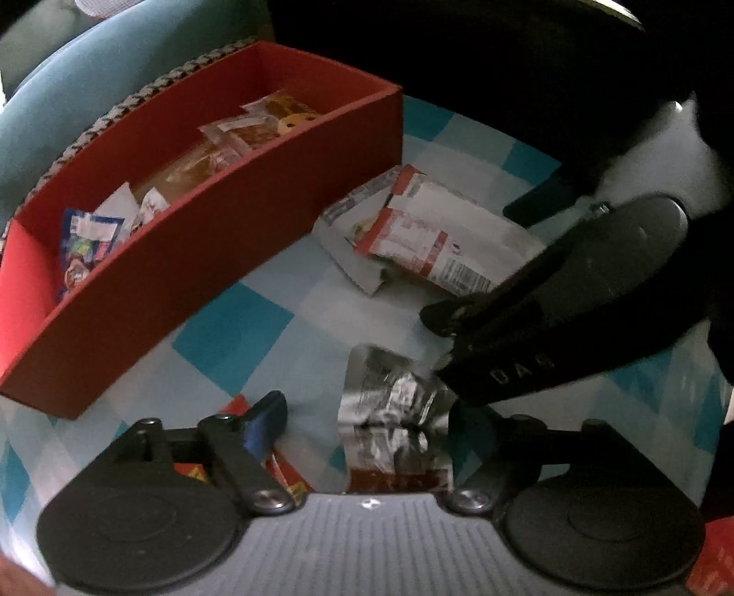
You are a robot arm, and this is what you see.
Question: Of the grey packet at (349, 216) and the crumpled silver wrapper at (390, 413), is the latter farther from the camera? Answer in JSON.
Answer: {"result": false}

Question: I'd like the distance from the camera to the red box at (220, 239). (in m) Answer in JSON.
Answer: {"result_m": 0.157}

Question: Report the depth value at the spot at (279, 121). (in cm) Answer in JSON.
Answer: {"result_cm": 21.3}

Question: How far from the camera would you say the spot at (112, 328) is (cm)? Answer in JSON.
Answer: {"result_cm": 14.0}

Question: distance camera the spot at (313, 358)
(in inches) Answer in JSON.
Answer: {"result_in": 6.7}

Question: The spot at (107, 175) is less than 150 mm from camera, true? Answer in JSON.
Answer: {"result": false}

